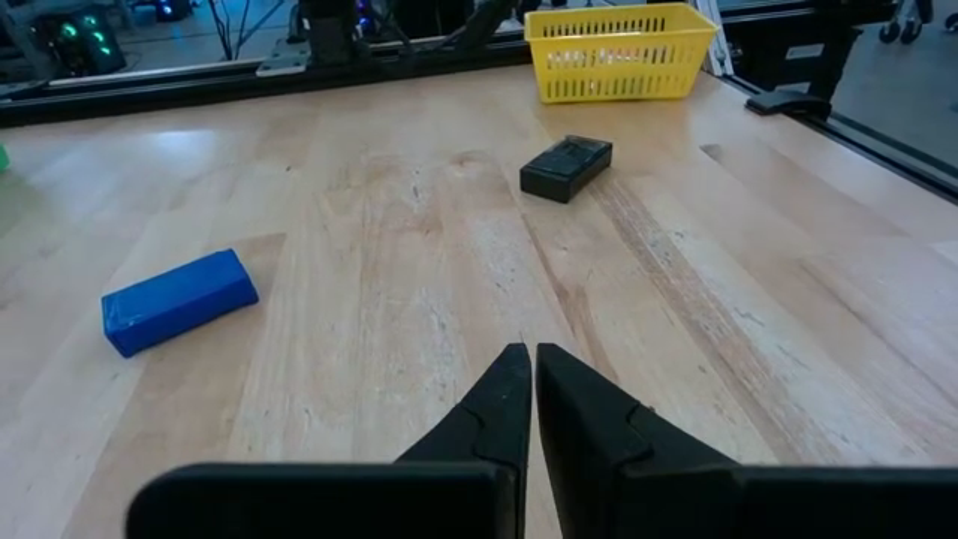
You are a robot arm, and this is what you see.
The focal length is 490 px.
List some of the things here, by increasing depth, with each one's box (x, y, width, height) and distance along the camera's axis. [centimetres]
blue block: [102, 250, 157, 108], 21.5 cm
black box: [521, 135, 91, 69], 29.3 cm
yellow plastic basket: [525, 3, 192, 100], 38.6 cm
black box: [33, 4, 93, 72], 348.7 cm

